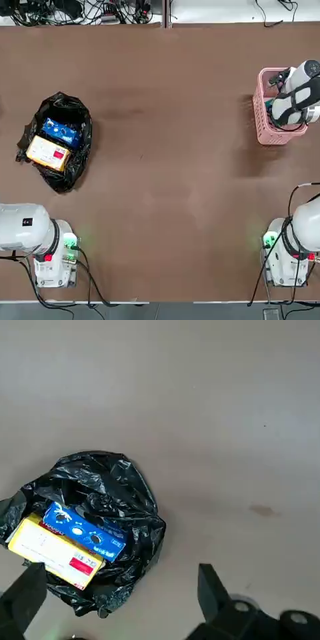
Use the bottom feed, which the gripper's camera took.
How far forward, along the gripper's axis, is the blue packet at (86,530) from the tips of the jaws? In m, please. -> 0.379 m in the pointing direction.
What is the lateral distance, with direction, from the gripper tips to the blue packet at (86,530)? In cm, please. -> 10.5 cm left.
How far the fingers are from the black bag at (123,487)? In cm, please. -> About 34.2 cm straight-line.
